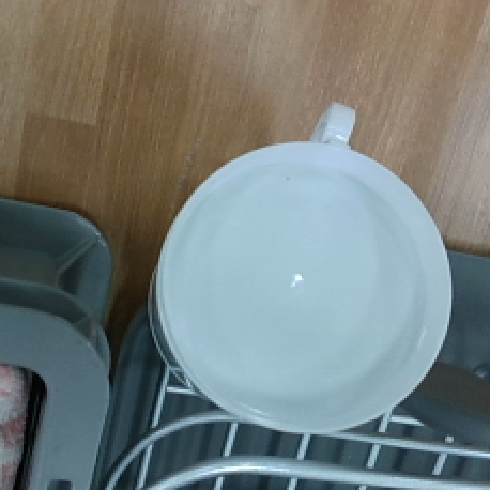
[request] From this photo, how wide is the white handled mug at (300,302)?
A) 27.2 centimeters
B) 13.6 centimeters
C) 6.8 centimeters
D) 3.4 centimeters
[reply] C
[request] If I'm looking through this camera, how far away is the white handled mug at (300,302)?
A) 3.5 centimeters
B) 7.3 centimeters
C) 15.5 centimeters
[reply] C
